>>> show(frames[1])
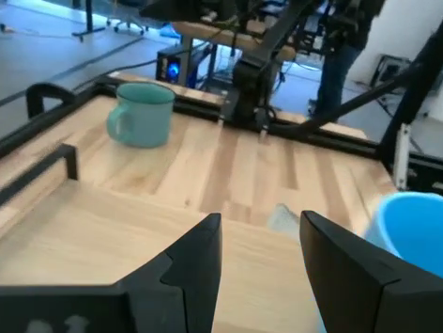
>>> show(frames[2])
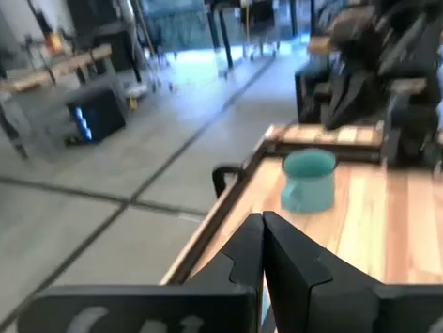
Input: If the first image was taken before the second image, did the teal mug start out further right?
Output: no
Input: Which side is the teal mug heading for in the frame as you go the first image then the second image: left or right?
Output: right
